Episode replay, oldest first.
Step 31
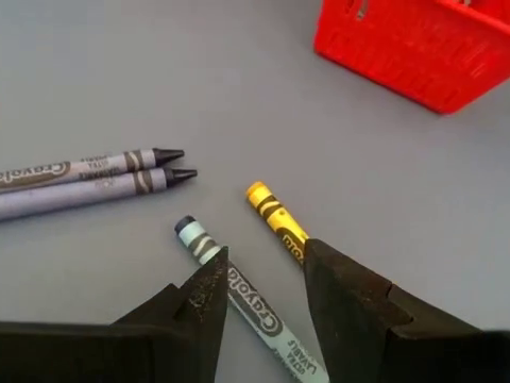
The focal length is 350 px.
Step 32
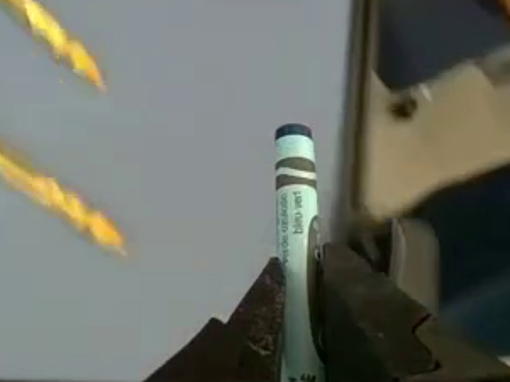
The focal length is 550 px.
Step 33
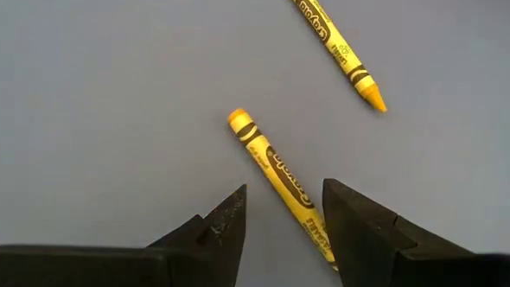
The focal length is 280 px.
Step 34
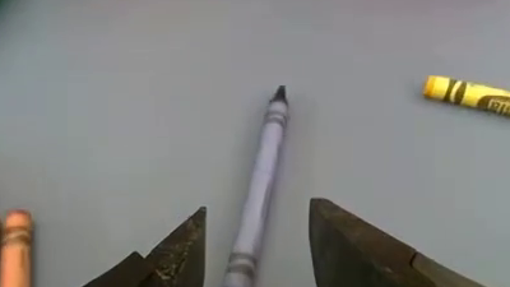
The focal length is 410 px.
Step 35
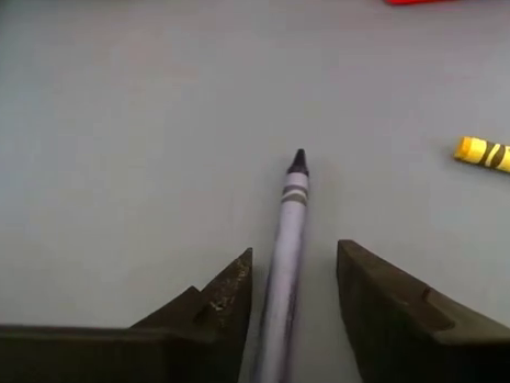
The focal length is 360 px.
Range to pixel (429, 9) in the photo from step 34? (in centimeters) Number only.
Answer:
22.1
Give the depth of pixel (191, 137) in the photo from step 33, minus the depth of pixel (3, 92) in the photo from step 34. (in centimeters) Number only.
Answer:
-6.2
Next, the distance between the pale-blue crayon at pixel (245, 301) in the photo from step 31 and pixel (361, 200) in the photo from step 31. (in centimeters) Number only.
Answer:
7.4
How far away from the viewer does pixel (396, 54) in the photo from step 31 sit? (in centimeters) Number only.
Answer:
18.5
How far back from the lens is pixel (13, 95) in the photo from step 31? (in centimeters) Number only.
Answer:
13.9
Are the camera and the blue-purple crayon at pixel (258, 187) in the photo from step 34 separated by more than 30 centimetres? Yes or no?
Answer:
No.
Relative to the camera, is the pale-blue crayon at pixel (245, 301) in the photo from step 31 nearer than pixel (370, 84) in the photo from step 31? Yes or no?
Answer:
Yes.
